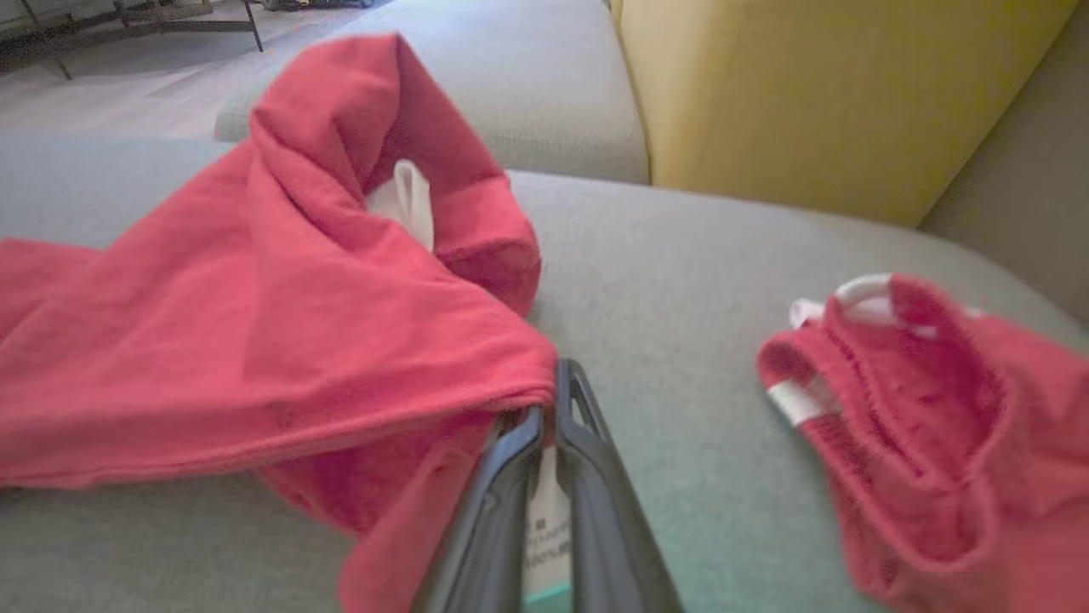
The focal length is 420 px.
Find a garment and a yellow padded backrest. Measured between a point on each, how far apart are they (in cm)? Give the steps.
Garment: at (266, 341), depth ≈ 11.9 cm
Yellow padded backrest: at (822, 103), depth ≈ 39.1 cm
Difference in the image plane ≈ 41.4 cm
Depth difference = 39.1 − 11.9 = 27.2 cm
Straight-line distance = √(difference in the image plane² + depth difference²) = √(41.4² + 27.2²) = 49.5 cm
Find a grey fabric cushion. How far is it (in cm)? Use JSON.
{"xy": [523, 58], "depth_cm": 63.0}
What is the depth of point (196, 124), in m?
1.264
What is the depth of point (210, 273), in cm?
14.6
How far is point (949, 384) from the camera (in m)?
0.161
